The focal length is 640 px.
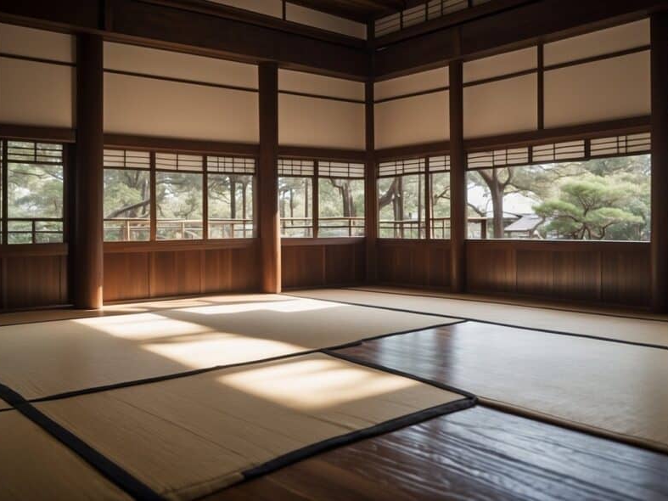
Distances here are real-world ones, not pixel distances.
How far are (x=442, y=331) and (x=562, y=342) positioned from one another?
948 millimetres

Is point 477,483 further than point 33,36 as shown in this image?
No

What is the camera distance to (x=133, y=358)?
13.9 ft

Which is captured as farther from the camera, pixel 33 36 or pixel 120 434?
pixel 33 36

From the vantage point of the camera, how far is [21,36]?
6379 mm

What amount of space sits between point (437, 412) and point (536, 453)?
59 centimetres

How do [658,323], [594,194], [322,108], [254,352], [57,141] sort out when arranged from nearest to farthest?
[254,352] < [658,323] < [57,141] < [322,108] < [594,194]

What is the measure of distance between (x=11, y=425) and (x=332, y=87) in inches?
276

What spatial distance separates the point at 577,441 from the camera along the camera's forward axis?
2.64 meters

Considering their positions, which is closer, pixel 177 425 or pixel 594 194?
pixel 177 425

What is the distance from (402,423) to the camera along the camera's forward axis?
2851 mm

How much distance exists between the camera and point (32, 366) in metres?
4.01

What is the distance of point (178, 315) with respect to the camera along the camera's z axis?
6.22m

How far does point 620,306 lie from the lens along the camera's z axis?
672 cm

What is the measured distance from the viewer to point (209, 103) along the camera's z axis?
7.86 metres

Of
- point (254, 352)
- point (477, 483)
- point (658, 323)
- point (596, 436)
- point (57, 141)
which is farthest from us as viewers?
point (57, 141)

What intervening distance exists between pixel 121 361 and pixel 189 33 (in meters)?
4.44

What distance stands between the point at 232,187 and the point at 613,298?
189 inches

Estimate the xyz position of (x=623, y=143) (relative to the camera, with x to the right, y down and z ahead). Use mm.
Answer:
(3003, -1114, 6722)

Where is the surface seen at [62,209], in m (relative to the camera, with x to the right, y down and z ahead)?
(-2.88, -0.44, 6.81)

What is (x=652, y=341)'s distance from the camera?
4.75 metres

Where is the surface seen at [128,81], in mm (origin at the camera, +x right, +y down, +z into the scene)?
(-2298, -1884, 7188)

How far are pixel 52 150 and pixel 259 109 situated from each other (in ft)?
8.58
